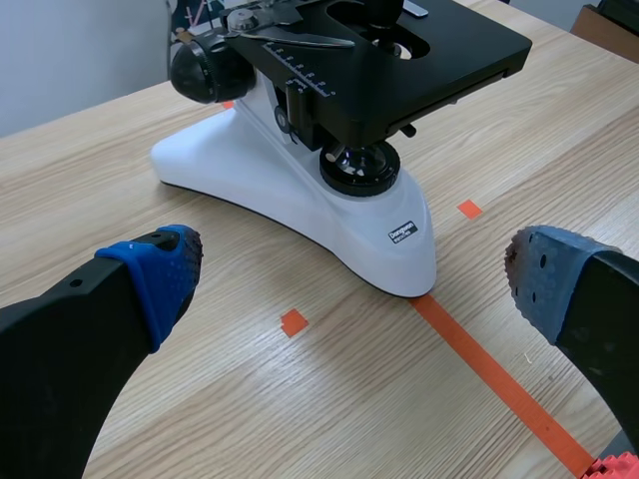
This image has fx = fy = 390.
How far from the camera would you say point [388, 315] is?
Looks like 32.7 cm.

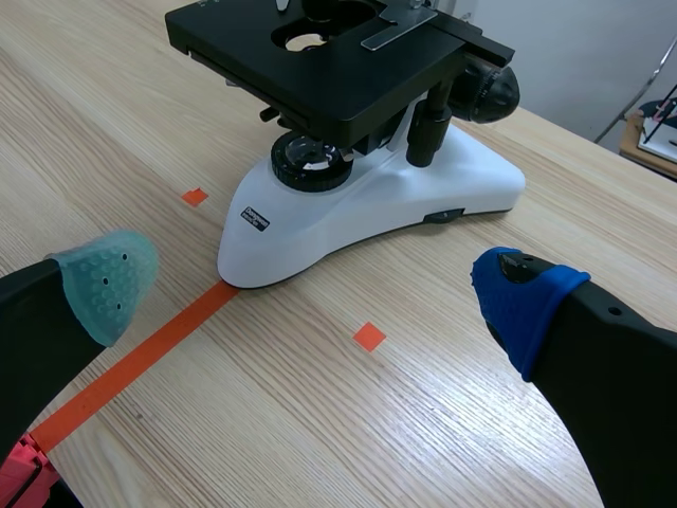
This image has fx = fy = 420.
How far from the camera would you say point [602, 411] is?
Looks like 7.6 cm.

